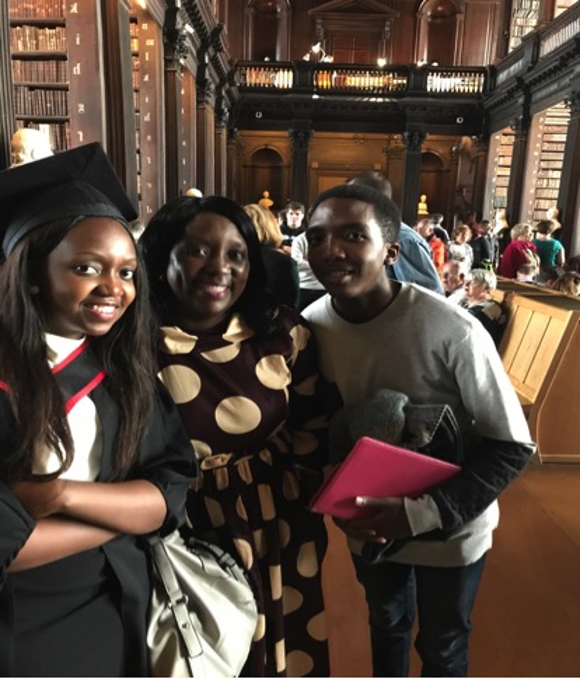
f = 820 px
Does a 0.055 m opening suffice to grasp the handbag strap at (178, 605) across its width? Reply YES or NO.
YES
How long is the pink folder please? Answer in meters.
0.28
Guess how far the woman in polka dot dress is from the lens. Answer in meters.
1.58
